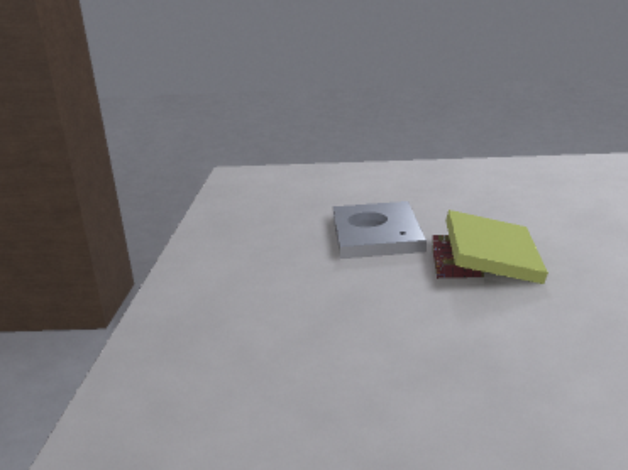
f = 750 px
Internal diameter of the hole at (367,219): 37 mm
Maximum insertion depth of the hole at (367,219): 8 mm
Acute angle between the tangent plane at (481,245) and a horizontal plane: 15°
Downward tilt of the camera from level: 23°
